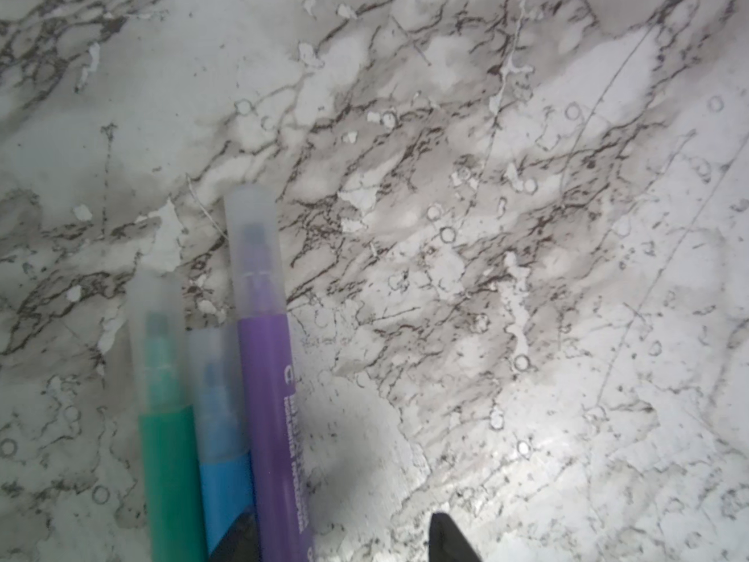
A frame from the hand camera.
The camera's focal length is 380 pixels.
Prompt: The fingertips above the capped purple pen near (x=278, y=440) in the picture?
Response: no

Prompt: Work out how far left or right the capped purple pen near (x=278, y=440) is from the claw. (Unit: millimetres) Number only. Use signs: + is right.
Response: -18

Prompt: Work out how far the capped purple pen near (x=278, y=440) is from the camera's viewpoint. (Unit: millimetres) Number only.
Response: 110

